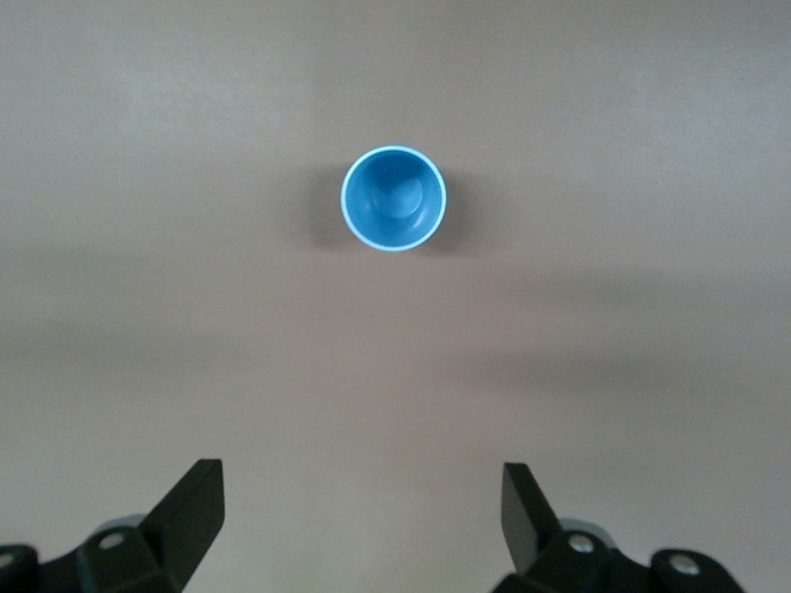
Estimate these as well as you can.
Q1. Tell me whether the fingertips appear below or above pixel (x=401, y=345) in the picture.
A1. below

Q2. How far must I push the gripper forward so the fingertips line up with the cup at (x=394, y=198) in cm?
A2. 30.8

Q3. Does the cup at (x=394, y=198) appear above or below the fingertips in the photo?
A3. above

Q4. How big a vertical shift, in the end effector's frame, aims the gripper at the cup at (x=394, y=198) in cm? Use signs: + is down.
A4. -12.0

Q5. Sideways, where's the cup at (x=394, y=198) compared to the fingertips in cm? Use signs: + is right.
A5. +1.0

